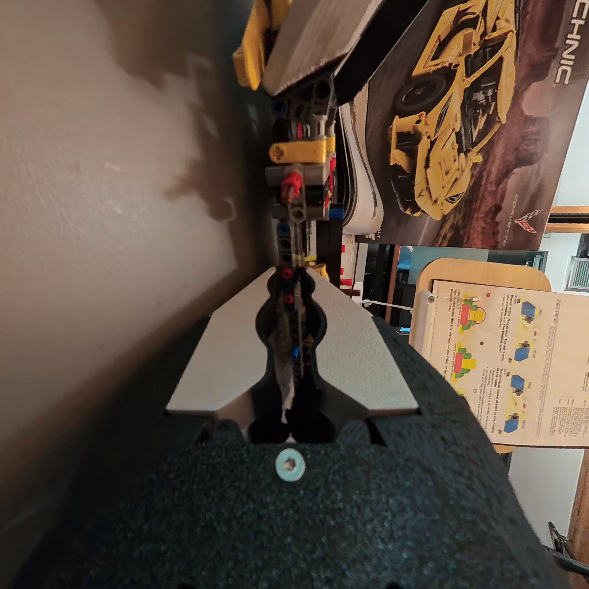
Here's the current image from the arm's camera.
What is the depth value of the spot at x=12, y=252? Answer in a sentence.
The depth is 5.2 cm.

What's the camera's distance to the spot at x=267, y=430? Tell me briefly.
15.2 cm.

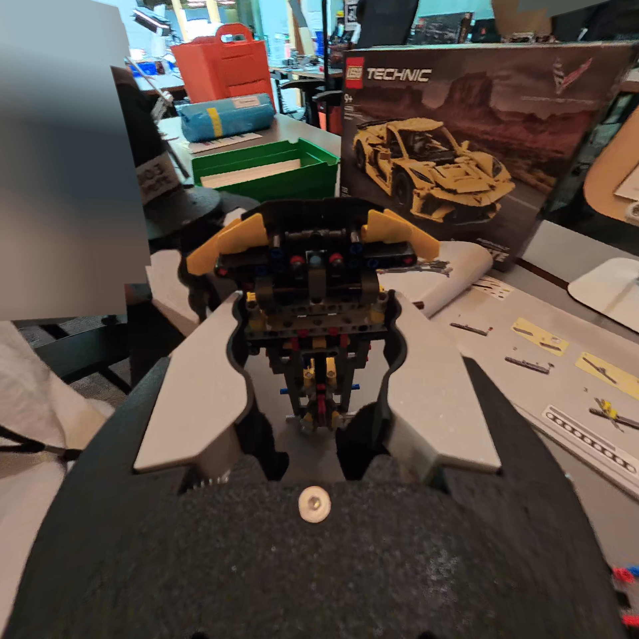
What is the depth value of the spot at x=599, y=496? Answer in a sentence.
The depth is 23.2 cm.

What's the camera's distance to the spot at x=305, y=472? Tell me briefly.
25.8 cm.

